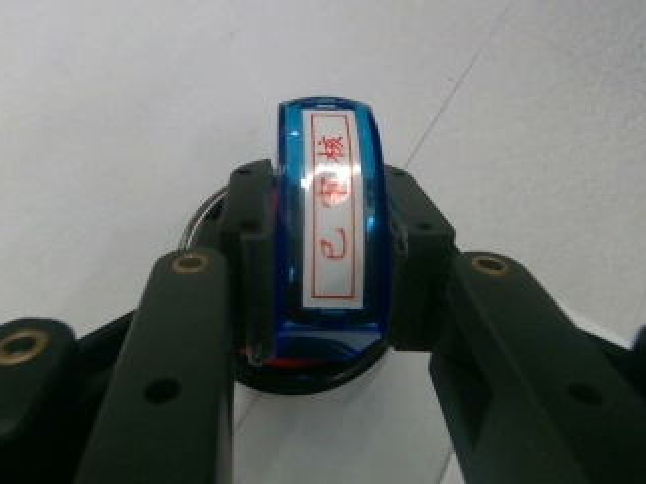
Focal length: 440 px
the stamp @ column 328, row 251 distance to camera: 0.092 meters.
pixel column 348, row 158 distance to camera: 0.097 meters.
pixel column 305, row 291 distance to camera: 0.092 meters.
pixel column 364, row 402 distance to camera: 0.130 meters.
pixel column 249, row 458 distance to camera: 0.120 meters.
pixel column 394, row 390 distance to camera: 0.133 meters.
